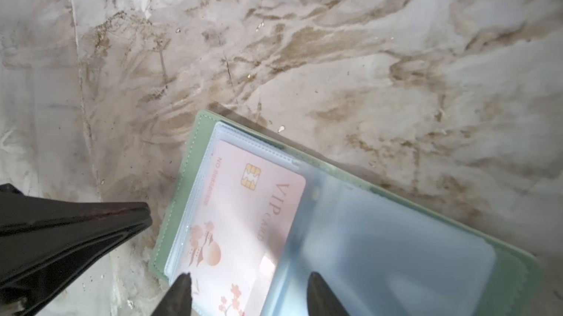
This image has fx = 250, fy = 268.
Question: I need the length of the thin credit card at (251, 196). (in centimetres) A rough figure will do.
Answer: 9

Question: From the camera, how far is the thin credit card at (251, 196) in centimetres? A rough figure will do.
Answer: 13

